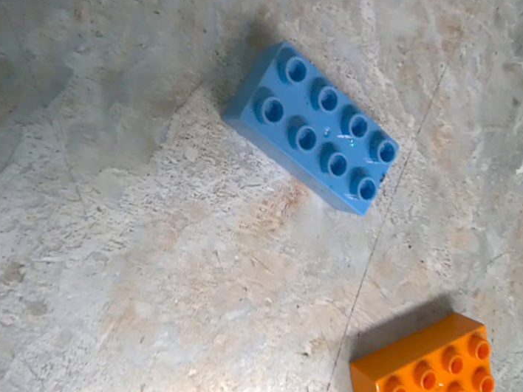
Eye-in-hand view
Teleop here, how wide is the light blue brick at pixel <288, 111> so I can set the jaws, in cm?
3.3 cm
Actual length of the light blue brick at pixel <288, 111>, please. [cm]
6.5 cm
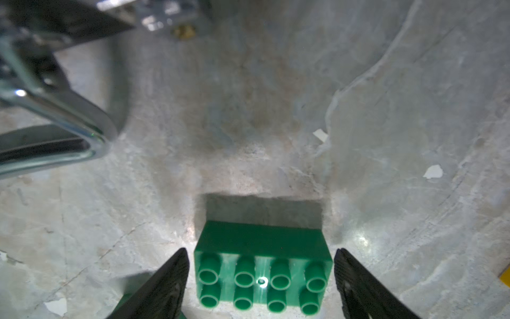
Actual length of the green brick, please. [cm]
6.5 cm
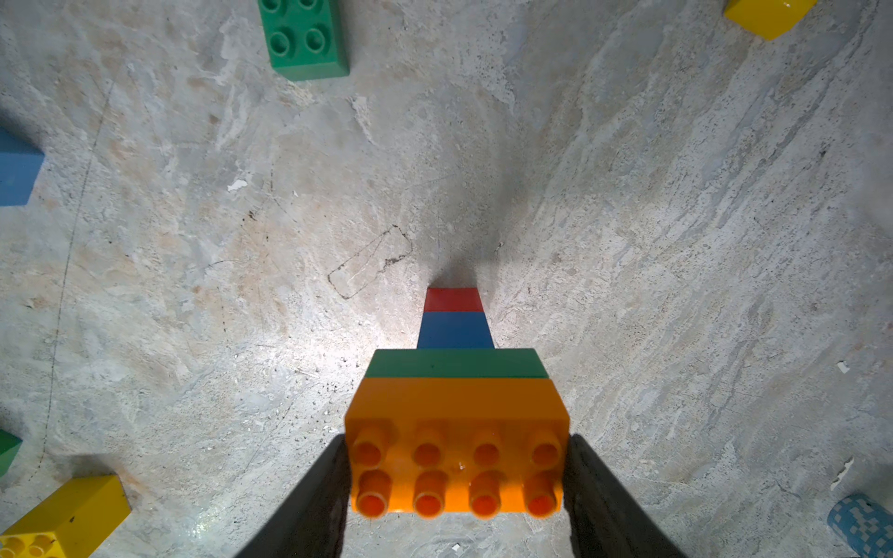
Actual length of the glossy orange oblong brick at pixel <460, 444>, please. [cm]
5.9 cm
